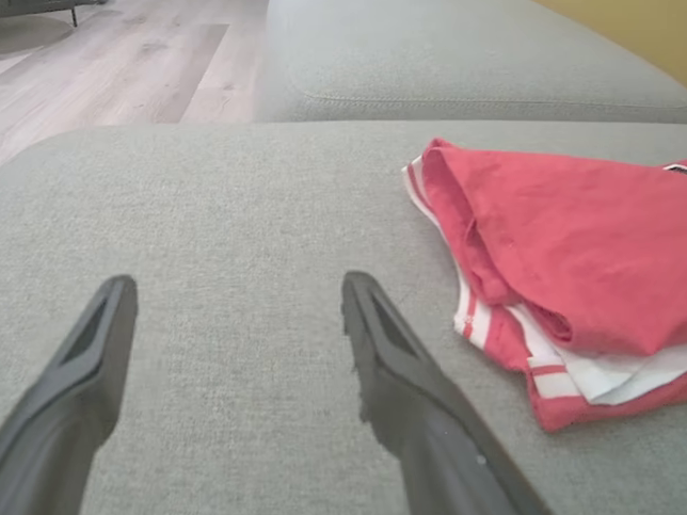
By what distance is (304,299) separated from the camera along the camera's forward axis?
0.278 meters

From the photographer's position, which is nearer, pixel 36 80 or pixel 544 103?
pixel 544 103

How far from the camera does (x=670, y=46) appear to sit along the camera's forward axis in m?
0.826

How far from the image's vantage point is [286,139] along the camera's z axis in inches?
17.46

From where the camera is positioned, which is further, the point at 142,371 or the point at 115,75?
the point at 115,75

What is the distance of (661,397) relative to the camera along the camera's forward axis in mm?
249

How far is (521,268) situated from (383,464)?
11.6cm

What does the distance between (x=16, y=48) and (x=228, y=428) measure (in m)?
2.165

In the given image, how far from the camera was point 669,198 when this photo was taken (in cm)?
29.6

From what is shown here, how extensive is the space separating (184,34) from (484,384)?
84.40 inches

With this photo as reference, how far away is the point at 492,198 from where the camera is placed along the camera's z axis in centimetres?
29.3

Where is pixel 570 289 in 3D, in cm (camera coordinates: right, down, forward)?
(10.2, 1.4, 26.5)

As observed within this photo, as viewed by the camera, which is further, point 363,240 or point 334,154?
point 334,154

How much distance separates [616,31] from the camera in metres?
0.948

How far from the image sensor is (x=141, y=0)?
8.151 feet

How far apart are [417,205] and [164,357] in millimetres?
189

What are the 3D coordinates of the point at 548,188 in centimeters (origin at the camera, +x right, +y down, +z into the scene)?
(10.8, -3.8, 30.3)
